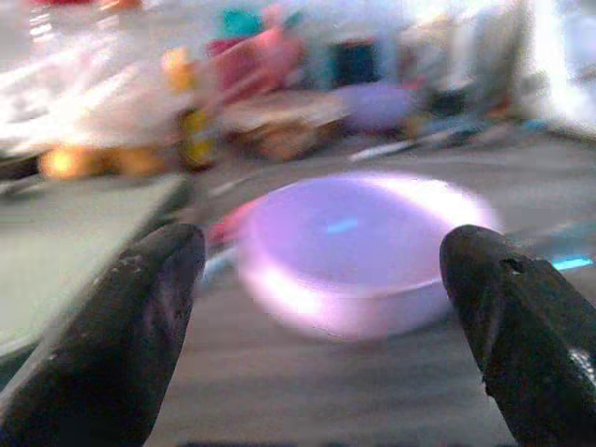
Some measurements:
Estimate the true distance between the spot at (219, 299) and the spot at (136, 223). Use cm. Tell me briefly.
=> Around 13.4cm.
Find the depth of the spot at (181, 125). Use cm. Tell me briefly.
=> 49.1cm or so.
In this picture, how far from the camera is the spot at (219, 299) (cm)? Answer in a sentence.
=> The camera is 27.0cm from the spot at (219, 299).
